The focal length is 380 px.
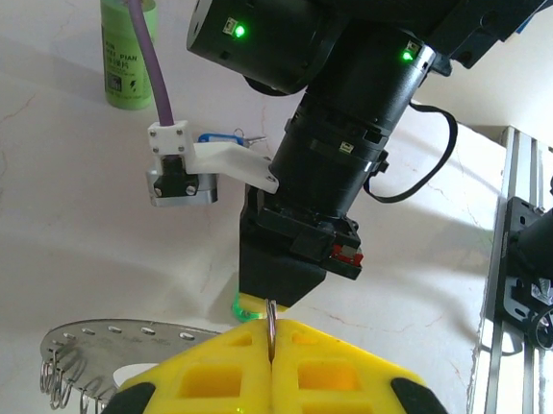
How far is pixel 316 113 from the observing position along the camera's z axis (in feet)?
0.654

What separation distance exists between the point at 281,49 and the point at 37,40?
41.4 centimetres

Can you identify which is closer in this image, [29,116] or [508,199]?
[29,116]

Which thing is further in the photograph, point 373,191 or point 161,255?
point 373,191

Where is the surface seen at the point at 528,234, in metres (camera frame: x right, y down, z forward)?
(0.264, 0.029, 0.401)

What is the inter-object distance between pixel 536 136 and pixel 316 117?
0.602 metres

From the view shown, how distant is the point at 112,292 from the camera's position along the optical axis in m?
0.270

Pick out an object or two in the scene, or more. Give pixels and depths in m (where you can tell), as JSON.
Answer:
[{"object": "keyring", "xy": [271, 328]}, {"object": "upright green cylinder", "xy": [127, 40], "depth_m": 0.344}, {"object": "green key", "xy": [244, 312]}, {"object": "blue key", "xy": [219, 138]}]

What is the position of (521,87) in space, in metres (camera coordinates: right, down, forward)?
(0.389, -0.189, 0.601)

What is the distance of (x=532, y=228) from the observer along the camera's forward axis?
0.400 meters

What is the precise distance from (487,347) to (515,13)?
0.282 m

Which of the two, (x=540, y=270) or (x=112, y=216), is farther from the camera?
(x=540, y=270)

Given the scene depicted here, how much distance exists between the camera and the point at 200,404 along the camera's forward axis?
0.060 m

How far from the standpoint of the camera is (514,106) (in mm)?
621

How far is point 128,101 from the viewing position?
1.289ft

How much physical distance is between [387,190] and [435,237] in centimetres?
7.2

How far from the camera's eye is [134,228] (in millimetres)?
310

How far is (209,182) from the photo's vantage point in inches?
8.51
